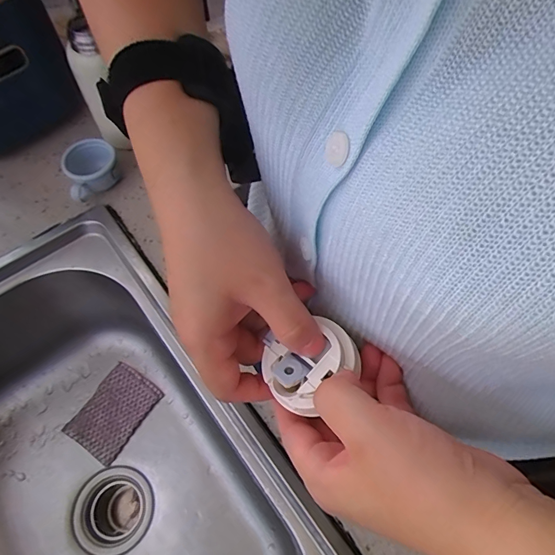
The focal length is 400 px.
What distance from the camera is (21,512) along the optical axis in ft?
1.85

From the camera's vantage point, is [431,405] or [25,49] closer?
[431,405]

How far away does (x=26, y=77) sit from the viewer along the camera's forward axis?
54.1 centimetres

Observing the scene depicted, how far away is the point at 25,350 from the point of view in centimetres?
60.4

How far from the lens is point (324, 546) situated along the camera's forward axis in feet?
1.22

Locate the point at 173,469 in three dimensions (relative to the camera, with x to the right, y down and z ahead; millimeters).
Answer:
(-150, 276, 584)

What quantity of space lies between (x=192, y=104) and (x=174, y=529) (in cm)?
56.3

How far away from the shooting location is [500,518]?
0.14 meters

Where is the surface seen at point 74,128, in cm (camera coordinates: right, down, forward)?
(-32.1, -23.5, 64.1)

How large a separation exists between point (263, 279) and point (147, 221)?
39.1 centimetres

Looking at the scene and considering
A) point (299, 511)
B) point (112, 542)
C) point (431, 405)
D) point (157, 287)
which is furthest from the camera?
point (112, 542)

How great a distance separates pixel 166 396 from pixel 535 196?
1.864 feet

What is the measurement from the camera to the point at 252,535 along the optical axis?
54.3cm

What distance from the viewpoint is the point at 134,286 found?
0.49m

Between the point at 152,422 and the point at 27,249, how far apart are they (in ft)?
0.99

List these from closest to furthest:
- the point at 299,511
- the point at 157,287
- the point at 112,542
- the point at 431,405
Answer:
the point at 431,405 → the point at 299,511 → the point at 157,287 → the point at 112,542

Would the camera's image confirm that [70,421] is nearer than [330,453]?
No

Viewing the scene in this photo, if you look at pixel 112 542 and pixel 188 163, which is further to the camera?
pixel 112 542

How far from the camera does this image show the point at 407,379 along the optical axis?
0.23m

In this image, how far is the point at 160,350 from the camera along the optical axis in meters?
0.66

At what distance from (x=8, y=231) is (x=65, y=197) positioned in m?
0.09

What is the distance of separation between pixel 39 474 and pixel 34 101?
0.55 meters

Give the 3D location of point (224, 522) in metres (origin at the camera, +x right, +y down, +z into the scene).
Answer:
(-0.072, 0.334, 0.552)
